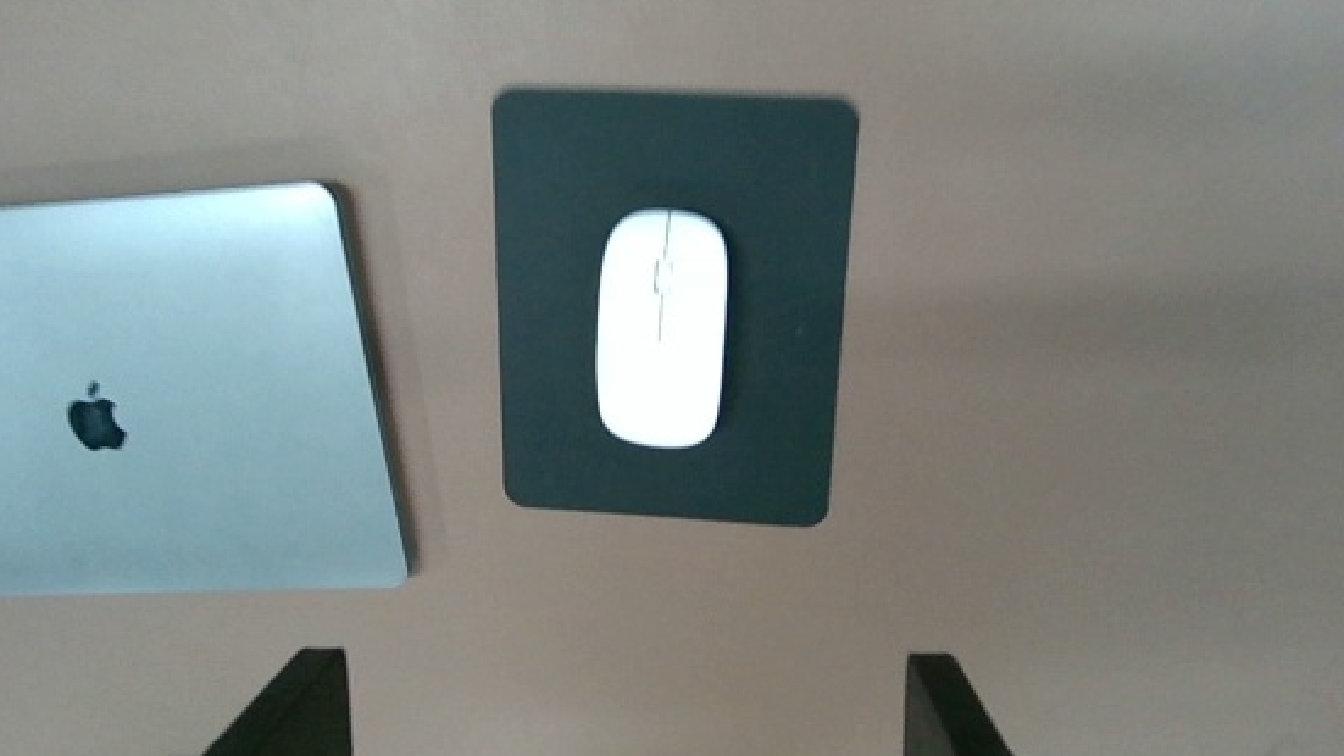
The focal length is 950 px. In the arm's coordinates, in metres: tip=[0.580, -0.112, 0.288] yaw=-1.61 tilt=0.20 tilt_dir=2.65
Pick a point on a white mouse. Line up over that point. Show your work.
White mouse: at (664, 262)
Going straight down, the gripper lands at: (715, 322)
Gap right in the picture ≈ -0.022 m
Gap up in the picture ≈ 0.028 m
Picture right, in the arm's axes = (cos(yaw), sin(yaw)) = (cos(-1.61), sin(-1.61)) = (-0.039, -0.999)
Picture up, in the arm's axes = (-sin(yaw), cos(yaw)) = (0.999, -0.039)
Move = gap right · picture right + gap up · picture up = -0.022 · (-0.039, -0.999) + 0.028 · (0.999, -0.039) = (0.029, 0.021) m
Goal = tip + move = (0.580, -0.112) + (0.029, 0.021) = (0.609, -0.091) m
Length of the move = √(0.029² + 0.021²) = 0.036 m
Lined up to begin with (within 0.02 m)? 0.036 ≥ 0.02, so no
